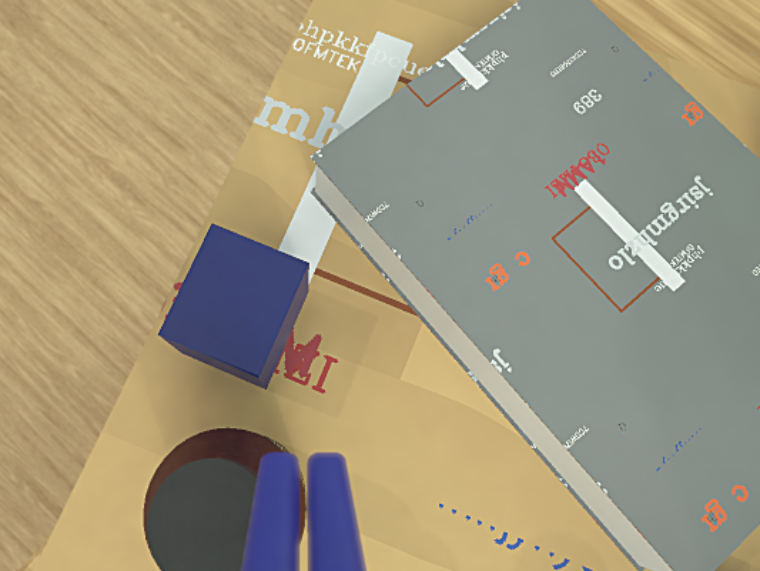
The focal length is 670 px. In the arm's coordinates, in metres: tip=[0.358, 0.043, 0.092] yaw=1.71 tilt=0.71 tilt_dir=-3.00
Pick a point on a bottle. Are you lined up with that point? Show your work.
Bottle: at (207, 510)
Where the gripper would land, going straight down: (303, 464)
Error right in the image: about -0.023 m
Error up in the image: about -0.008 m
Image right, in the arm's axes = (cos(yaw), sin(yaw)) = (cos(1.71), sin(1.71)) = (-0.139, 0.990)
Image up, in the arm's axes = (-sin(yaw), cos(yaw)) = (-0.990, -0.139)
Move = error right * image right + error up * image up = -0.023 * (-0.139, 0.990) + (-0.008) * (-0.990, -0.139) = (0.011, -0.022) m
New position = tip + move = (0.358, 0.043) + (0.011, -0.022) = (0.369, 0.021) m
Distance to move = sqrt(0.011^2 + (-0.022)^2) = 0.025 m
Lined up (within 0.02 m)? 0.025 >= 0.02, so no
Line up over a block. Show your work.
Block: at (237, 306)
Where the gripper would land, going straight down: (303, 464)
Error right in the image: about -0.023 m
Error up in the image: about 0.054 m
Image right, in the arm's axes = (cos(yaw), sin(yaw)) = (cos(1.71), sin(1.71)) = (-0.139, 0.990)
Image up, in the arm's axes = (-sin(yaw), cos(yaw)) = (-0.990, -0.139)
Move = error right * image right + error up * image up = -0.023 * (-0.139, 0.990) + 0.054 * (-0.990, -0.139) = (-0.050, -0.030) m
New position = tip + move = (0.358, 0.043) + (-0.050, -0.030) = (0.308, 0.013) m
Distance to move = sqrt((-0.050)^2 + (-0.030)^2) = 0.058 m
Lined up to begin with (within 0.02 m)? 0.058 >= 0.02, so no
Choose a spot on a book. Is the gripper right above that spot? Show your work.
Book: at (581, 266)
Where the gripper would land, going straight down: (303, 464)
Error right in the image: about 0.103 m
Error up in the image: about 0.070 m
Image right, in the arm's axes = (cos(yaw), sin(yaw)) = (cos(1.71), sin(1.71)) = (-0.139, 0.990)
Image up, in the arm's axes = (-sin(yaw), cos(yaw)) = (-0.990, -0.139)
Move = error right * image right + error up * image up = 0.103 * (-0.139, 0.990) + 0.070 * (-0.990, -0.139) = (-0.084, 0.092) m
New position = tip + move = (0.358, 0.043) + (-0.084, 0.092) = (0.274, 0.135) m
Distance to move = sqrt((-0.084)^2 + 0.092^2) = 0.125 m
Lined up (within 0.02 m)? 0.125 >= 0.02, so no
